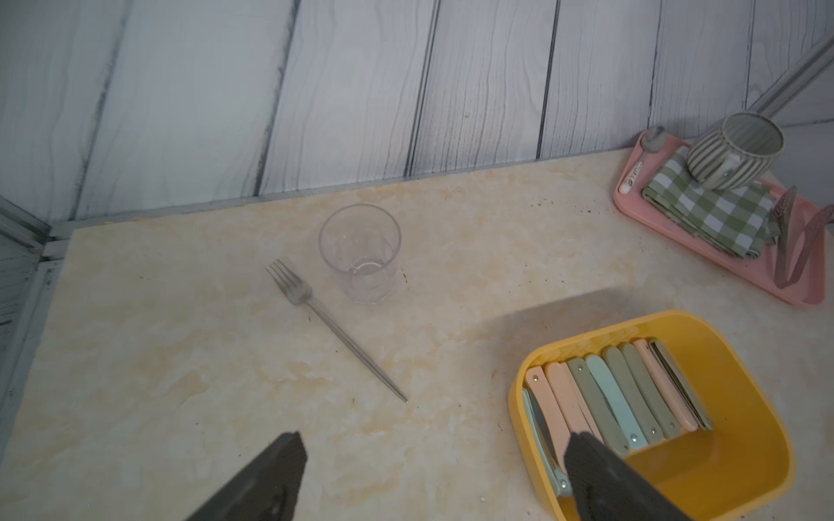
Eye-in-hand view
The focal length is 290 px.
**Question:** How should I move, left or right, to get my gripper in line with the fork located at (296,290)?
**Answer:** left

